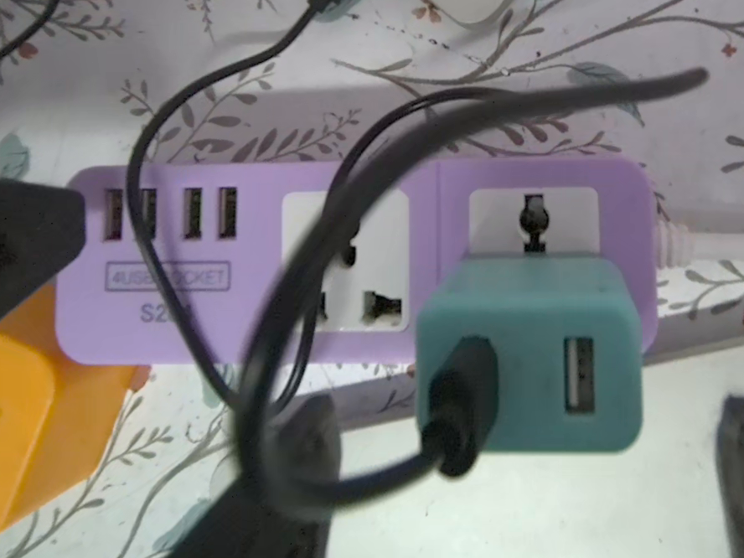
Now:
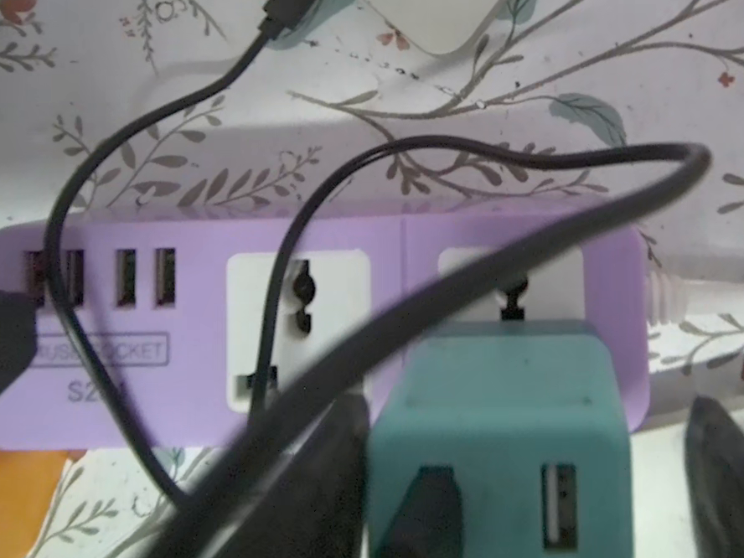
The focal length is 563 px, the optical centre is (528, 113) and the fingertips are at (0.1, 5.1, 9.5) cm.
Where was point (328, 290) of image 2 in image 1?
[372, 227]
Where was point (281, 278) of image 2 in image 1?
[330, 216]
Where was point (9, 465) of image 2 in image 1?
[86, 380]
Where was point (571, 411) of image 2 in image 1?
[589, 296]
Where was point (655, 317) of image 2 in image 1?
[663, 261]
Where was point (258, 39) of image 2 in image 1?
[307, 12]
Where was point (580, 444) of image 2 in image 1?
[597, 319]
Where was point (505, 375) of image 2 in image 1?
[531, 278]
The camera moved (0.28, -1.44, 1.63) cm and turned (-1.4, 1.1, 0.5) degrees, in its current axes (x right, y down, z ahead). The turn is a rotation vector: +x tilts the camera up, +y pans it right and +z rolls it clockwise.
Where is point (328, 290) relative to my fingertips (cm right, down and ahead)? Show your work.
In image 1: (372, 227)
Lens distortion: small
Without the rotation = (372, 227) rotated by (1.4, -1.1, -0.5) degrees = (362, 215)
Disparity in y = 215 - 290 = -75 px
Pixels from centre = 215 - 113 = 102 px
Depth = (focal length × move down - pixels from centre × move ahead) / disparity = (563 × (-1.44) - 102 × 1.63) / (-75) = (-810.72 - 166.26) / (-75) = -976.98 / (-75) = 13.0 cm
Right of the camera ≈ -4.6 cm
Down from the camera ≈ 3.8 cm
From the fingertips = (right, down, depth) - fingertips = (-4.6, 3.8, 13.0) - (0.1, 5.1, 9.5) = (-4.7, -1.3, 3.5) cm
Would closing now pinch that exact spot? no
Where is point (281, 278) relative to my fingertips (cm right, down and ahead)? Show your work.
In image 1: (330, 216)
Lens distortion: small
Without the rotation = (330, 216) rotated by (1.4, -1.1, -0.5) degrees = (319, 204)
Disparity in y = 204 - 278 = -74 px
Pixels from centre = 204 - 113 = 91 px
Depth = (focal length × move down - pixels from centre × move ahead) / disparity = (563 × (-1.44) - 91 × 1.63) / (-74) = (-810.72 - 148.33) / (-74) = -959.05 / (-74) = 13.0 cm
Right of the camera ≈ -5.7 cm
Down from the camera ≈ 3.6 cm
From the fingertips = (right, down, depth) - fingertips = (-5.7, 3.6, 13.0) - (0.1, 5.1, 9.5) = (-5.8, -1.5, 3.5) cm
Would closing now pinch that exact spot? no
